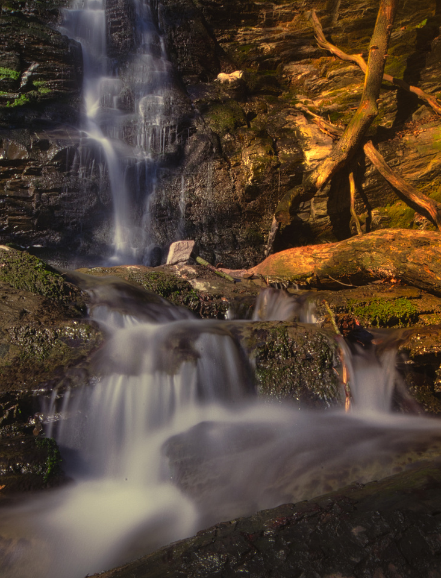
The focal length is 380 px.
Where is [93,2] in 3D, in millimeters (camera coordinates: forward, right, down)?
(12051, -3926, -8856)

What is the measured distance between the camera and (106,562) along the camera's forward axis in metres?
2.28

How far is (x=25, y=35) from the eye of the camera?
32.2 ft

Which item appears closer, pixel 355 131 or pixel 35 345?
pixel 35 345

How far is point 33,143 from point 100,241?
2.56 metres

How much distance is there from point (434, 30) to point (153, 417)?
1021 centimetres

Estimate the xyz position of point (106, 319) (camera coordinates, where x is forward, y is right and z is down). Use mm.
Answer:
(4869, -1465, 390)

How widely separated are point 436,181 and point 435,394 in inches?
212

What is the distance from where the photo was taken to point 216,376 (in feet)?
13.8

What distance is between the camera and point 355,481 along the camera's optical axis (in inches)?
102

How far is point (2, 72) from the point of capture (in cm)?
946

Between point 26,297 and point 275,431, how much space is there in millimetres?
3251

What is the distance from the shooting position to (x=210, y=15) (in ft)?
38.2

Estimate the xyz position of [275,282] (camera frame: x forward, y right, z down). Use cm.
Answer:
(685, 98, -10)

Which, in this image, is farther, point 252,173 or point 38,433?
point 252,173

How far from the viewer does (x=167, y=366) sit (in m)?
4.12

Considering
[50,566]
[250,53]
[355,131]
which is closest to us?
[50,566]

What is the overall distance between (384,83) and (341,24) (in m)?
2.66

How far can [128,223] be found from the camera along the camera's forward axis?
9099 millimetres

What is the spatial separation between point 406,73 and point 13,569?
10772 mm

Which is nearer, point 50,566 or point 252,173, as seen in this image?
point 50,566

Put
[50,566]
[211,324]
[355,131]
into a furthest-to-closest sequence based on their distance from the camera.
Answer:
1. [355,131]
2. [211,324]
3. [50,566]

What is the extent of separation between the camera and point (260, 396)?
13.7 ft
